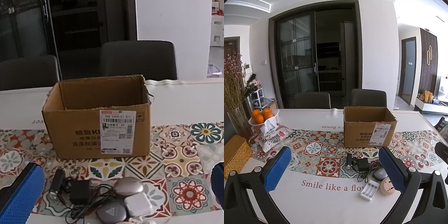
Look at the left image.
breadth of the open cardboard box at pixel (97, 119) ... 23 centimeters
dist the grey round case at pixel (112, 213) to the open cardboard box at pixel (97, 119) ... 19 centimeters
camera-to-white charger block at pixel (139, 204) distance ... 37 centimeters
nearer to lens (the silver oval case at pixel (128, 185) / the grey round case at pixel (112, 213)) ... The grey round case
